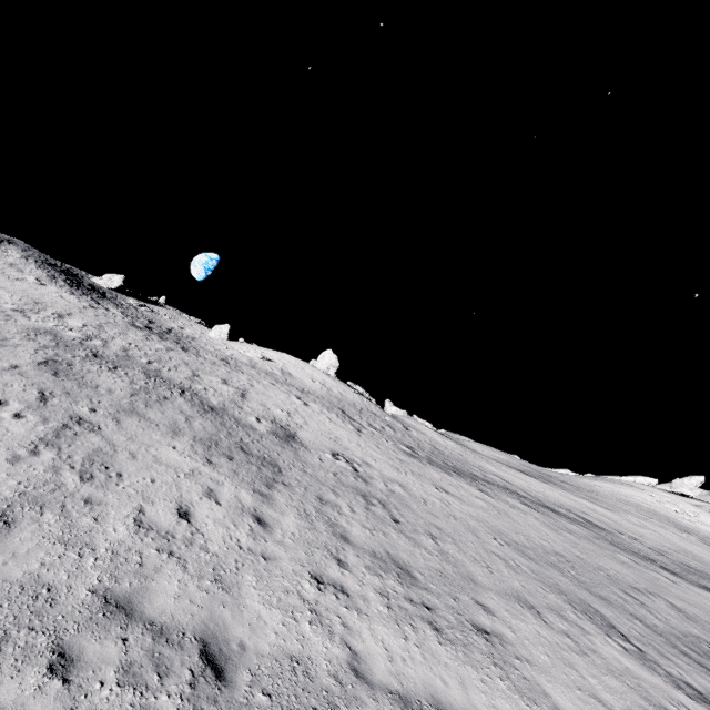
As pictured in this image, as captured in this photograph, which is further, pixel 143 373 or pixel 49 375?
pixel 143 373

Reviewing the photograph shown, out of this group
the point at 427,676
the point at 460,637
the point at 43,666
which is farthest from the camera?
the point at 460,637

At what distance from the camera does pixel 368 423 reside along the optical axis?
3122cm

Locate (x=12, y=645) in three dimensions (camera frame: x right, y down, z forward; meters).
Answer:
(-4.42, 3.74, 4.58)

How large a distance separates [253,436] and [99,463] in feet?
22.7

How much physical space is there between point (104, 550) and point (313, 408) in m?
20.5

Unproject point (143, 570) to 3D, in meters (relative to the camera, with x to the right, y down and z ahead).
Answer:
(-3.93, 4.01, 6.61)

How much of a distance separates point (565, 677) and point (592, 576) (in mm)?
8677

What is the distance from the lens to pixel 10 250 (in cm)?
3591

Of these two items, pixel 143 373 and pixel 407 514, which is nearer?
pixel 407 514

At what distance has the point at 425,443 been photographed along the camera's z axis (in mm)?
34000

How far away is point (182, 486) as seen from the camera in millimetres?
9914

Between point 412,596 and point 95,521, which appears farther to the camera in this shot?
point 412,596

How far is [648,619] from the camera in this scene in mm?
12609

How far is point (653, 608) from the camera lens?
13789 millimetres

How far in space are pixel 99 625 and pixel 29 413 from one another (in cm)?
836

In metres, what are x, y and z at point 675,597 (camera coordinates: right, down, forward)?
(14.43, 10.93, 16.00)

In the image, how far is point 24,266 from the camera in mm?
33656

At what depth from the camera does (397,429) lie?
3372 cm

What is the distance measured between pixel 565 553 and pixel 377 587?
12304 mm

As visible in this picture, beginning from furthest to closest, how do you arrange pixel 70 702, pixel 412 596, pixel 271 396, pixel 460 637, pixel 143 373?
pixel 271 396 > pixel 143 373 > pixel 412 596 > pixel 460 637 > pixel 70 702

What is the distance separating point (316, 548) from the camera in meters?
9.36

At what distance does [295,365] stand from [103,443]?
3142 centimetres
